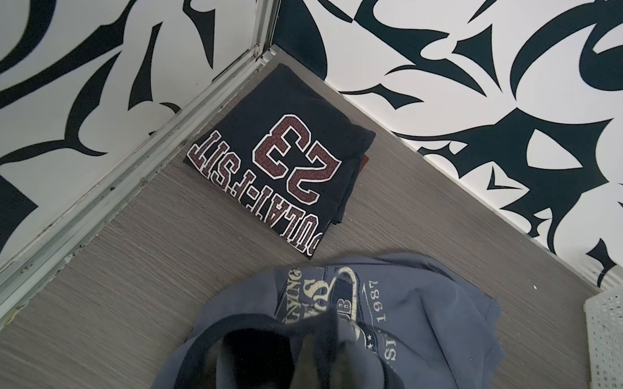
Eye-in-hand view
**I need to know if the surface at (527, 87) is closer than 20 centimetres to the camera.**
no

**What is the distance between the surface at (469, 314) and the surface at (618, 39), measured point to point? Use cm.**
43.7 centimetres

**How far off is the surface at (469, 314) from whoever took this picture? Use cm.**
46.1 centimetres

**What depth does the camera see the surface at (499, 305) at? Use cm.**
51.2 centimetres

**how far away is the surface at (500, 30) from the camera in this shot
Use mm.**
423 millimetres

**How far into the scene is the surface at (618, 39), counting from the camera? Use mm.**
373 millimetres

